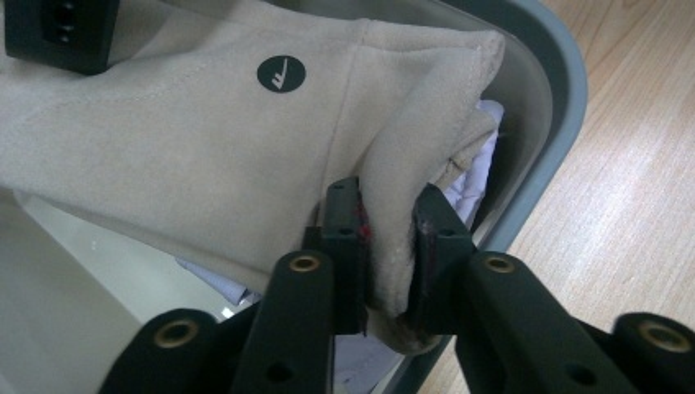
**Question:** what is distance between the spot at (x=423, y=335) and the spot at (x=133, y=316)
Answer in cm. No need to be exact. Write numbers in words.
**Answer:** seventeen centimetres

**Question:** From where the camera stands, is the spot at (x=659, y=206) or the spot at (x=423, y=335) closer?
**Answer:** the spot at (x=423, y=335)

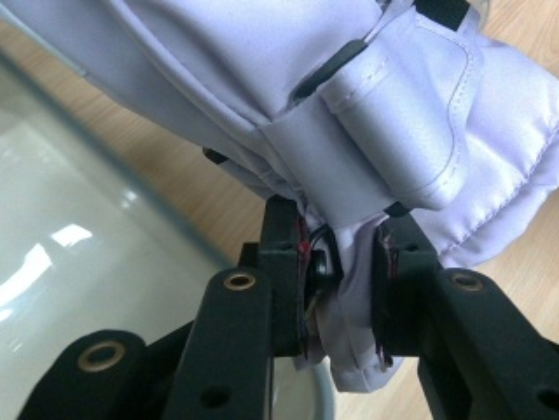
**Question:** what is distance between the spot at (x=70, y=174) and the spot at (x=544, y=130)
Answer in cm. No need to be exact. Write numbers in words.
**Answer:** twenty-four centimetres

**Question:** From where the camera stands, is the spot at (x=70, y=174) or the spot at (x=233, y=116) closer?
**Answer:** the spot at (x=233, y=116)

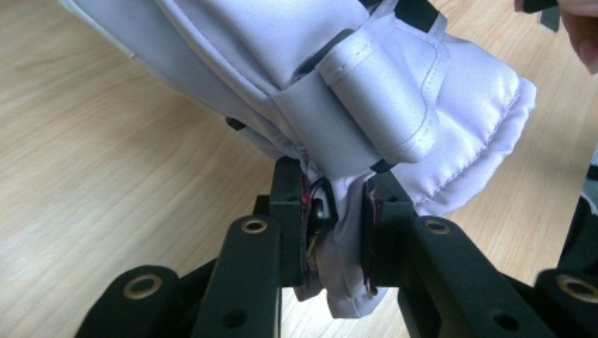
**Question:** what is distance between the spot at (x=303, y=179) and the spot at (x=6, y=144)
Answer in cm. No need to be exact. Write numbers in words.
**Answer:** eighteen centimetres

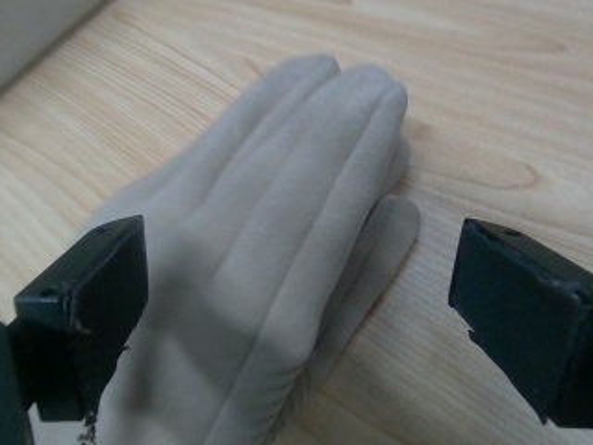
**Question:** what is distance between the spot at (x=80, y=104) and the spot at (x=525, y=308)
Answer in cm. No need to be exact. Write numbers in words.
**Answer:** twenty-two centimetres

